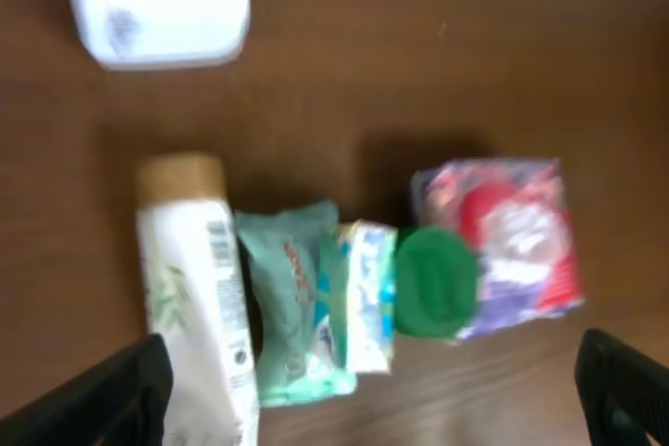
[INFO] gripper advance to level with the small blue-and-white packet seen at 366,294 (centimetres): 11.4
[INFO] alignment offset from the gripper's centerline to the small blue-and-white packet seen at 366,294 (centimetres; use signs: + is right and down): -0.5, 7.3
